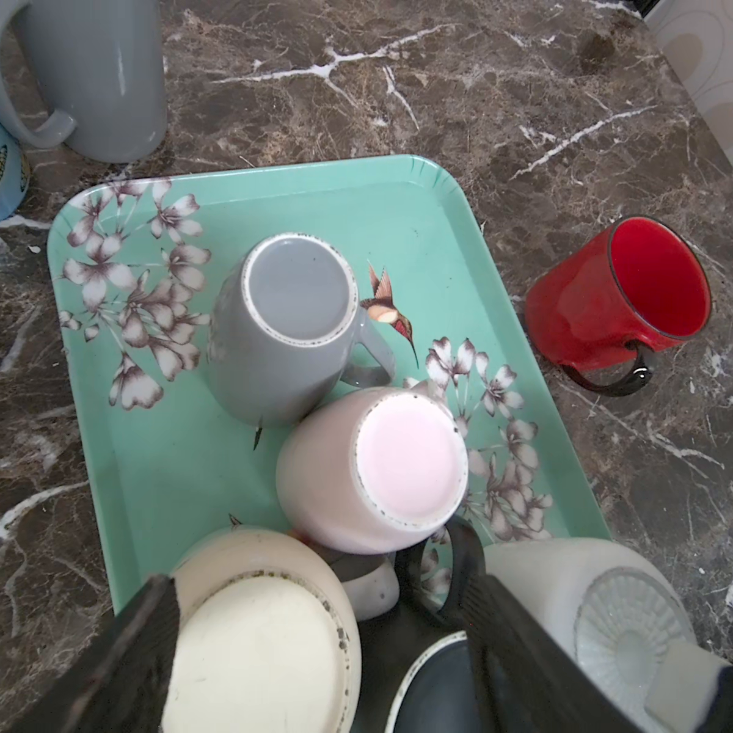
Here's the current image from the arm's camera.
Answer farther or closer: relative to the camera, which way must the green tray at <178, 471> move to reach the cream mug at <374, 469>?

Closer

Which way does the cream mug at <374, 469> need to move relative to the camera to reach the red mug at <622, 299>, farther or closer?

Farther

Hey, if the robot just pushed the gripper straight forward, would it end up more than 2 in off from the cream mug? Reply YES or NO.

NO

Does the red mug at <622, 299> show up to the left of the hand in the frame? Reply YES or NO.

NO

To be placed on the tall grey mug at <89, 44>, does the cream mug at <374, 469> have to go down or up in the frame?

Up

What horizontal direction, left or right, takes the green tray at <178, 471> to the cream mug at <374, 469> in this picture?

Right

